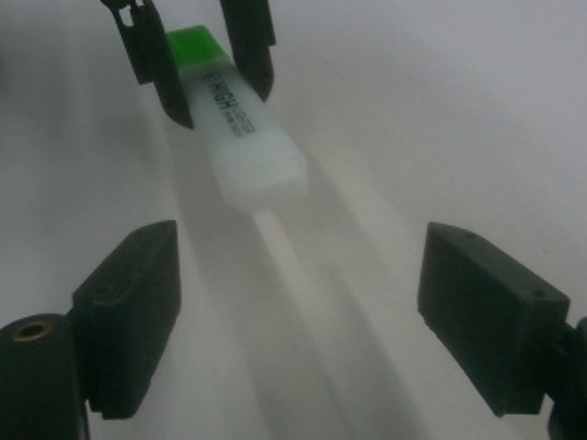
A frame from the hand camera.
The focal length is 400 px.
The camera sees point (499, 226) at a depth of 161 millimeters.
Behind point (248, 286), at a greater camera distance, sits point (101, 131), by 50 millimeters.
The depth of point (358, 90) is 213 millimeters.
From the viewpoint of this photo, point (35, 281) is 144 millimeters away.
The Euclidean distance from point (292, 32) to point (35, 281) measures 200 millimeters.
